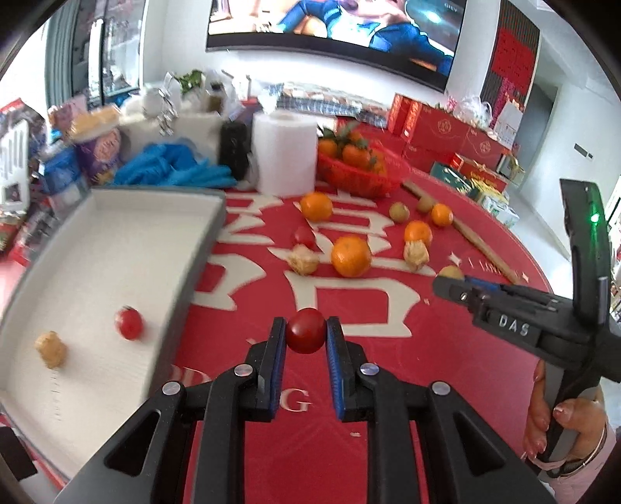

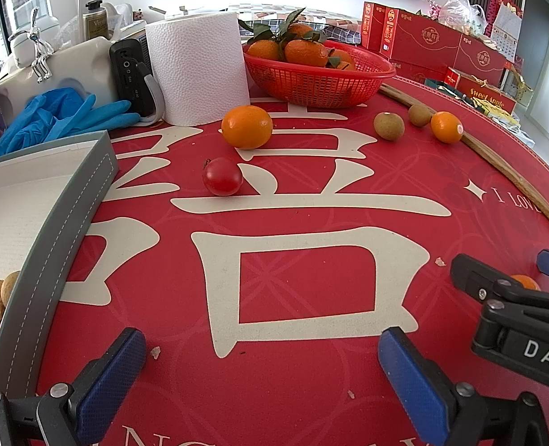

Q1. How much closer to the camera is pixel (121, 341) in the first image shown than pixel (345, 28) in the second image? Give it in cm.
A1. 109.0 centimeters

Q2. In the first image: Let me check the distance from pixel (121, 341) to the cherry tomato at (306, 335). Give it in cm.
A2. about 15.1 centimeters

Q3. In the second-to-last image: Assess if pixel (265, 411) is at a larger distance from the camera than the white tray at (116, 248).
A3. no

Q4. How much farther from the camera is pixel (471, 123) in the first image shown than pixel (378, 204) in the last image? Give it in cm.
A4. 93.5 centimeters

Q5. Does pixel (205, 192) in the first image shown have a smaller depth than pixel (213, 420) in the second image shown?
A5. no

